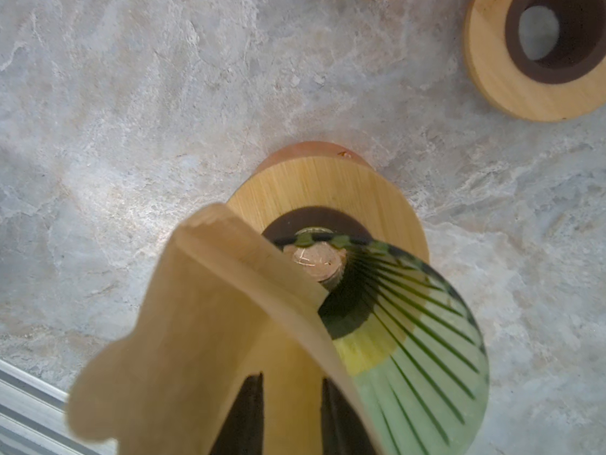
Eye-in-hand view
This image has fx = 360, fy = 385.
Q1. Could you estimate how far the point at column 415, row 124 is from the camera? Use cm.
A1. About 24cm from the camera.

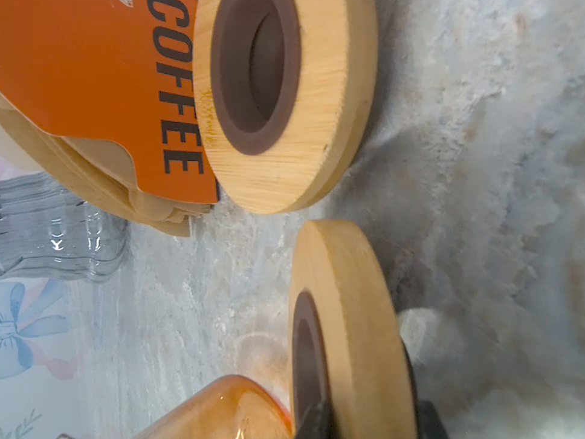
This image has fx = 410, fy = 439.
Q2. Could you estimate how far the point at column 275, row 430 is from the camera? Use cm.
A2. About 18cm from the camera.

